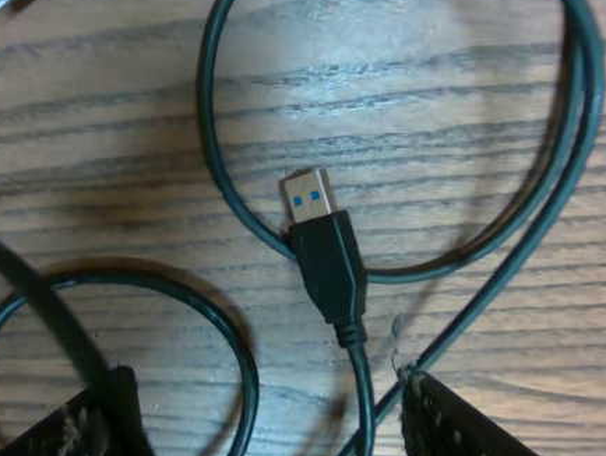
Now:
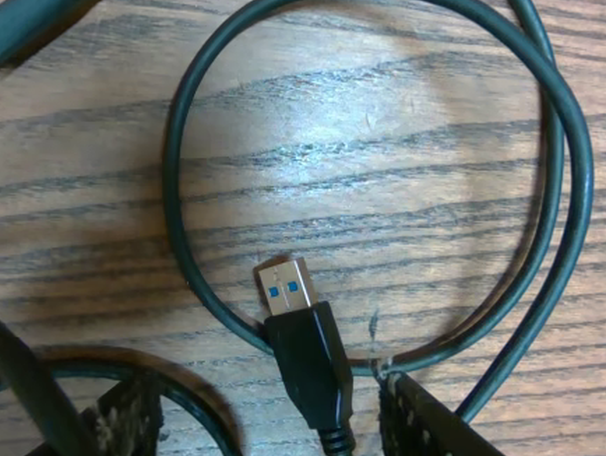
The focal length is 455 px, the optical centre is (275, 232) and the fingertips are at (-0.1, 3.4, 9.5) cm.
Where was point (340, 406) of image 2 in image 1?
[354, 303]
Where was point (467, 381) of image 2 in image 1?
[475, 293]
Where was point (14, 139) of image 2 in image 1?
[63, 56]
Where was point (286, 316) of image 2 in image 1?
[308, 224]
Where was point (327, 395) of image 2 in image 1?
[343, 293]
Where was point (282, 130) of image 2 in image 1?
[310, 51]
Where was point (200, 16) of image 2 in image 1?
out of view
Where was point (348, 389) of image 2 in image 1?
[362, 290]
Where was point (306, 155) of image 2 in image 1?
[332, 76]
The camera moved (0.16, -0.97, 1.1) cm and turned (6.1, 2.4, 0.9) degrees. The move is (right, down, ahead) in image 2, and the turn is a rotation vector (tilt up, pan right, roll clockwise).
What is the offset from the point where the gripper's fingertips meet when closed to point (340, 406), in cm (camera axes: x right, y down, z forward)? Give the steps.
Same point in image 1: (354, 303)
Lens distortion: small
With the camera's turn undone = (354, 303) rotated by (-6.1, -2.4, -0.9) degrees = (338, 352)
Shift in y = 352 - 406 = -54 px
Pixels from centre = 352 - 232 = 120 px
Depth = (focal length * move down - pixels from centre * move ahead) / shift = (455 * (-0.97) - 120 * 1.1) / (-54) = (-441.35 - 132) / (-54) = -573.35 / (-54) = 10.6 cm
Right of the camera = (x - centre x) * depth / focal length = (340 - 275) * 10.6 / 455 = 1.5 cm
Down from the camera = (y - centre y) * depth / focal length = (406 - 232) * 10.6 / 455 = 4.1 cm
Offset = (right, down, depth) - fingertips = (1.5, 4.1, 10.6) - (-0.1, 3.4, 9.5) = (1.6, 0.7, 1.1) cm
Is that point where the fingertips would close? maybe
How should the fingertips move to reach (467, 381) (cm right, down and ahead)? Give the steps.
Same point in image 1: (475, 293)
Lens distortion: small
With the camera's turn undone = (475, 293) rotated by (-6.1, -2.4, -0.9) degrees = (458, 339)
Shift in y = 339 - 381 = -42 px
Pixels from centre = 339 - 232 = 107 px
Depth = (focal length * move down - pixels from centre * move ahead) / shift = (455 * (-0.97) - 107 * 1.1) / (-42) = (-441.35 - 117.7) / (-42) = -559.05 / (-42) = 13.3 cm
Right of the camera = (x - centre x) * depth / focal length = (467 - 275) * 13.3 / 455 = 5.6 cm
Down from the camera = (y - centre y) * depth / focal length = (381 - 232) * 13.3 / 455 = 4.4 cm
Offset = (right, down, depth) - fingertips = (5.6, 4.4, 13.3) - (-0.1, 3.4, 9.5) = (5.7, 1.0, 3.8) cm
Is that point where the fingertips would close? no
